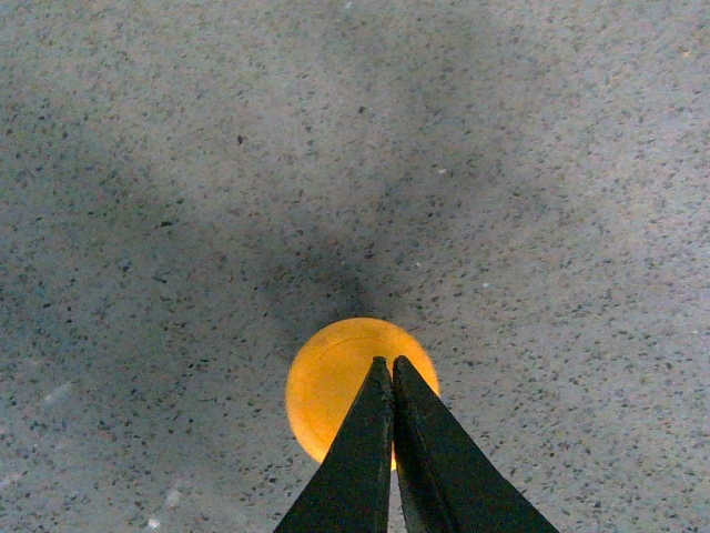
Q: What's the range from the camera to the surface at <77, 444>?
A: Looks like 16 centimetres.
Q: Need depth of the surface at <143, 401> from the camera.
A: Around 17 centimetres.
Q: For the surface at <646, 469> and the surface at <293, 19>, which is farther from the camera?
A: The surface at <293, 19> is more distant.
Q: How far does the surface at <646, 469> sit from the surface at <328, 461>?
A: The distance is about 16 centimetres.
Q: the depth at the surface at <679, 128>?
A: About 20 centimetres from the camera.
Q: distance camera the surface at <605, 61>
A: 20 centimetres, roughly.
